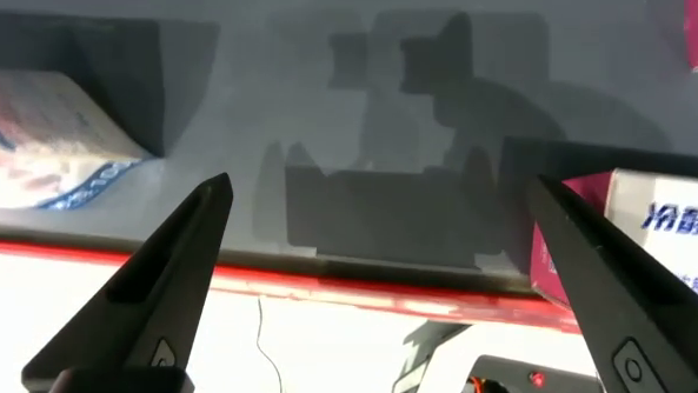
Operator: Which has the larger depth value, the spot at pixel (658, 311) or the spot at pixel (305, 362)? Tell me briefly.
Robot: The spot at pixel (305, 362) is the more distant one.
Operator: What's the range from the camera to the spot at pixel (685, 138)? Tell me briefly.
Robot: The depth is 0.159 m.
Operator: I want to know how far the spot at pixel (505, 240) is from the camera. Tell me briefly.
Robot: That's 0.167 m.
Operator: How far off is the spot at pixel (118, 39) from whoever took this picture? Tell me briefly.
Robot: It's about 0.199 m away.
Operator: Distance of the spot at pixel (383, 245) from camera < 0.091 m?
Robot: No
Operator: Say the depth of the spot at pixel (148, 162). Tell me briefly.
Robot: Around 0.193 m.
